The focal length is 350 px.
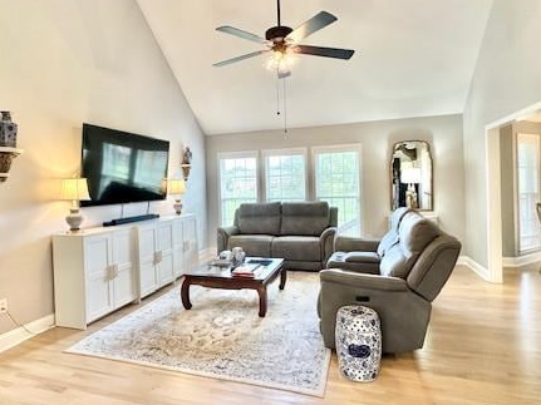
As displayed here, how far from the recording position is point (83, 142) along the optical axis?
3.85 metres

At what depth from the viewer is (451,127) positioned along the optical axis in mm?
6024

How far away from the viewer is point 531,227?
238 inches

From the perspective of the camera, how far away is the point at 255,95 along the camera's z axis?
19.5 ft

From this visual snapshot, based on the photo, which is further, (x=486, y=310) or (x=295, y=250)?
(x=295, y=250)

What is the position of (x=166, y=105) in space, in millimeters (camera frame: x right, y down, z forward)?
(-1701, -1576, 5596)

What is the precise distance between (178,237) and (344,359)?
127 inches

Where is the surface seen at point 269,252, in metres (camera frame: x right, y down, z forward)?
(-0.04, 0.78, 5.63)

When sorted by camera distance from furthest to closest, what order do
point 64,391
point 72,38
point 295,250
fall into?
point 295,250 → point 72,38 → point 64,391

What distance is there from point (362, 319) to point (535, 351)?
155 centimetres

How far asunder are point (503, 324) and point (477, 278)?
5.42 ft

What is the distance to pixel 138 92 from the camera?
4915mm

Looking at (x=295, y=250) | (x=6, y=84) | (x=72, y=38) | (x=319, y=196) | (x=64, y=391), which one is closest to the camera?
(x=64, y=391)

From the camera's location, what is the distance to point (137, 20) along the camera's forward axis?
4.73m

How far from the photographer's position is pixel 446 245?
2665 mm

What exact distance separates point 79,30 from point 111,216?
2.22 metres

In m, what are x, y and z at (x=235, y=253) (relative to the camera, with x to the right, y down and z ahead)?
(-0.43, 0.60, 4.18)

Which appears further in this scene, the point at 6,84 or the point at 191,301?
the point at 191,301

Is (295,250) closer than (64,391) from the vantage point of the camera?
No

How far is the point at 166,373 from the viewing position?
8.71 feet

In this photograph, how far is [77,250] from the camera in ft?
11.4

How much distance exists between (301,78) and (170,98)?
2168mm

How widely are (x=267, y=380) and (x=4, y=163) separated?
284 centimetres
